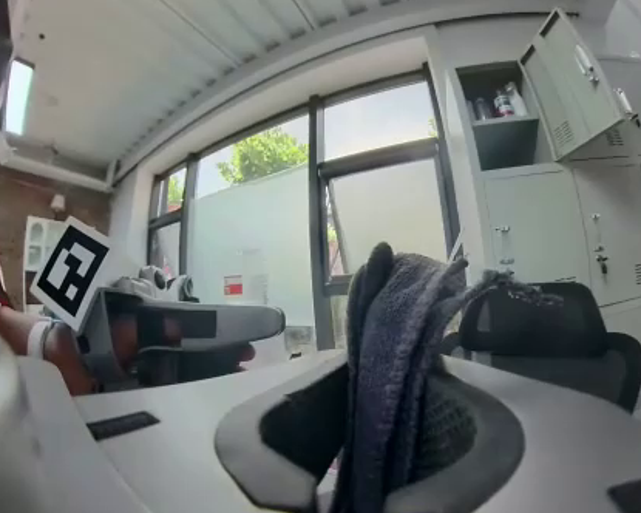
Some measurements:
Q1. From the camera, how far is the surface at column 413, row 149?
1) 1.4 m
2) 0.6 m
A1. 1

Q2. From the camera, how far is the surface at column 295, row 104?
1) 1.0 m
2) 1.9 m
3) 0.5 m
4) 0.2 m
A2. 2

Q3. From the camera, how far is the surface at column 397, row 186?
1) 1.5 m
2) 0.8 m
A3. 1

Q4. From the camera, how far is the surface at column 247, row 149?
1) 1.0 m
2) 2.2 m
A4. 2

